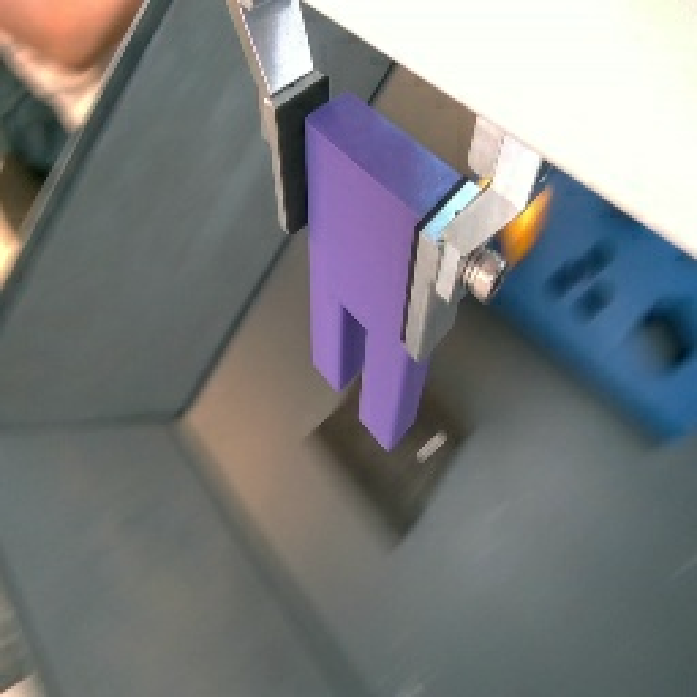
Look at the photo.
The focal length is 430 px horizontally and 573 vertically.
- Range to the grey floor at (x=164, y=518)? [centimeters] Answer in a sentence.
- From the viewpoint of this photo, the grey floor at (x=164, y=518) is 46.7 centimeters away.
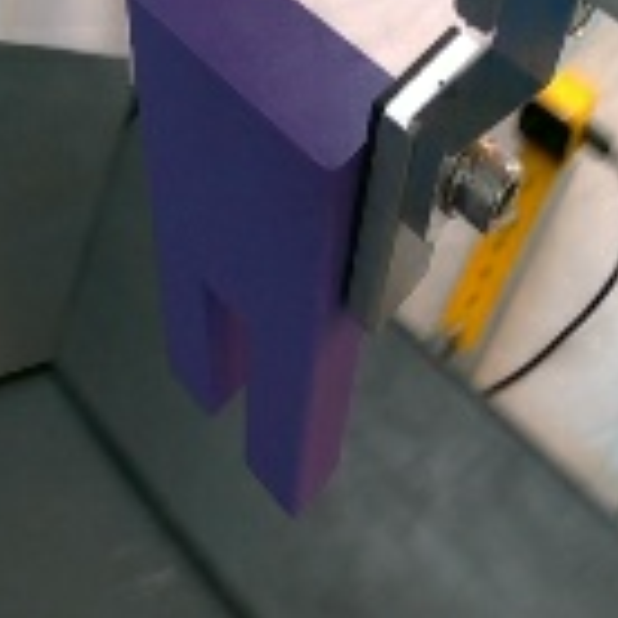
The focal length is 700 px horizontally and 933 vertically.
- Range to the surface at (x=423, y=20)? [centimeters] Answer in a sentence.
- From the viewpoint of this photo, the surface at (x=423, y=20) is 61.4 centimeters away.
